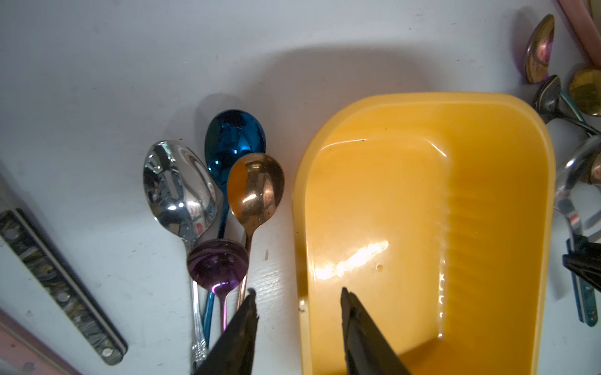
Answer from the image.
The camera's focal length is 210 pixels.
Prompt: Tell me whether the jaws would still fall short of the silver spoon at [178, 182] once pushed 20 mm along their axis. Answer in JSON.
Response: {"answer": true}

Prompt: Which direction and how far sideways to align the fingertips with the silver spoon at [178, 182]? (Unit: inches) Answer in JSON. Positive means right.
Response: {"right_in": -2.8}

